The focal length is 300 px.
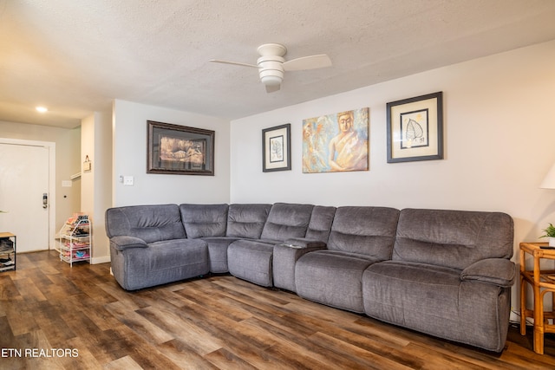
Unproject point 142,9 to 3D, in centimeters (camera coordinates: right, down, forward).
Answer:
(-92, -121, 206)

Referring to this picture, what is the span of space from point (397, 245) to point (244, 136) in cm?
329

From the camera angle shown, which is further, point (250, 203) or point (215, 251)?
point (250, 203)

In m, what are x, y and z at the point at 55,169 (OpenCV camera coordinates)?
(-4.37, -0.31, 5.95)

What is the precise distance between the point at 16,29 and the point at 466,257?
160 inches

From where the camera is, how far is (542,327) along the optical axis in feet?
7.07

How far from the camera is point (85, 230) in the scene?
4.96 m

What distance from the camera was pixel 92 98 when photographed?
162 inches

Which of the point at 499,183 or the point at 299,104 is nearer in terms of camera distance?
the point at 499,183

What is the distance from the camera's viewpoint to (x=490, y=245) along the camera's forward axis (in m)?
2.52

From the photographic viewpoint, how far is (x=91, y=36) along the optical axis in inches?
95.4

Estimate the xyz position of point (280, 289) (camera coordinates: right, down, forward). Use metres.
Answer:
(0.04, 1.23, 3.52)

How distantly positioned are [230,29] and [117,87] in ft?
6.89

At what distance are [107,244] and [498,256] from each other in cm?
531

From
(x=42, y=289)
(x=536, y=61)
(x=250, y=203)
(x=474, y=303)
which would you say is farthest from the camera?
(x=250, y=203)

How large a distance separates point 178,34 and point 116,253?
2640mm

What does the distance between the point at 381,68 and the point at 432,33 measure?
73 centimetres

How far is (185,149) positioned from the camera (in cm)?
488

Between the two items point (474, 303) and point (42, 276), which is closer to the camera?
point (474, 303)

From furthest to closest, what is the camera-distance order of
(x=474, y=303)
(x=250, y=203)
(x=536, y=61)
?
1. (x=250, y=203)
2. (x=536, y=61)
3. (x=474, y=303)

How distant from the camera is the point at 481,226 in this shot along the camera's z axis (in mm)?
2617

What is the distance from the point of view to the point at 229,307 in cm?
299

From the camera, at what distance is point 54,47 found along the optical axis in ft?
8.57
